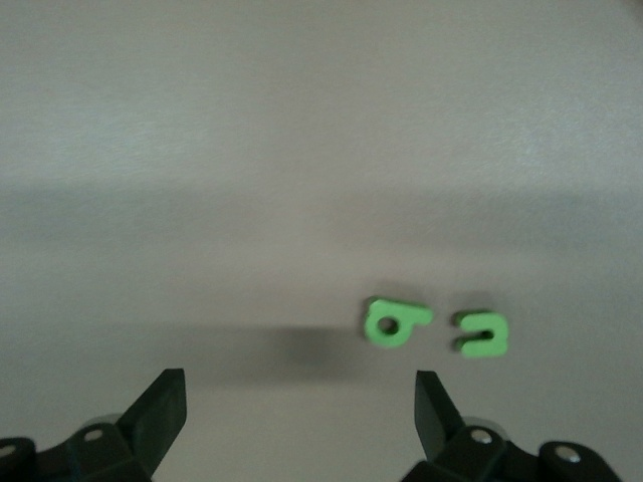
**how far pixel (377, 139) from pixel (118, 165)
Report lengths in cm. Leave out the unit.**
13.2

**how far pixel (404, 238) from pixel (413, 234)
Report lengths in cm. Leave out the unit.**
0.5

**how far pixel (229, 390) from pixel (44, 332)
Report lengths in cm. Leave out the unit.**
10.6

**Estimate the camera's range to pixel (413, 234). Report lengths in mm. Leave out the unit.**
200

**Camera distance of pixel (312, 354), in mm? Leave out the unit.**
212

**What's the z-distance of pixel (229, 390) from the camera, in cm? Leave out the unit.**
21.5

